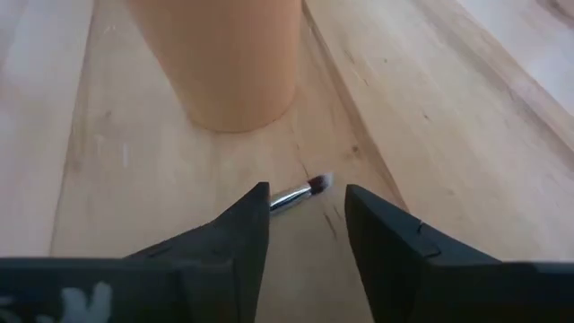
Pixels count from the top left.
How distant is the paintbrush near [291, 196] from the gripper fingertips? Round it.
1 cm
